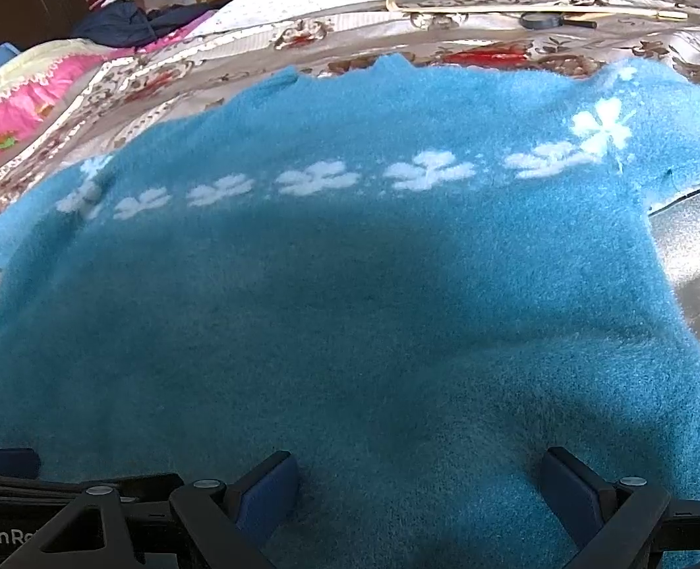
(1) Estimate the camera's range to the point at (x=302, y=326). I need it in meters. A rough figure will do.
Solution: I'd estimate 0.22 m.
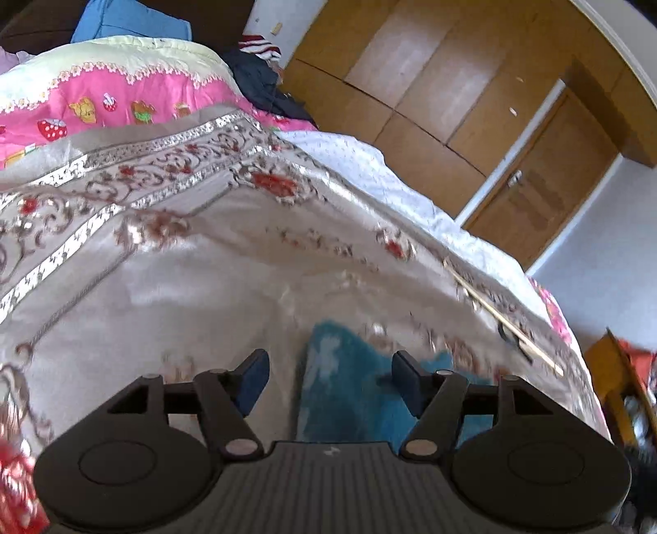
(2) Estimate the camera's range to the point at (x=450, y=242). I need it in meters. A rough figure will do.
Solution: I'd estimate 0.88 m.
